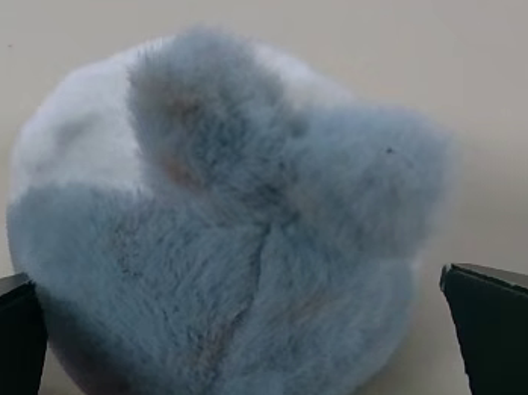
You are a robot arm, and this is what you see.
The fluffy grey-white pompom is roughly 7 cm across.
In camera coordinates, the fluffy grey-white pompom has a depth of 8 cm.
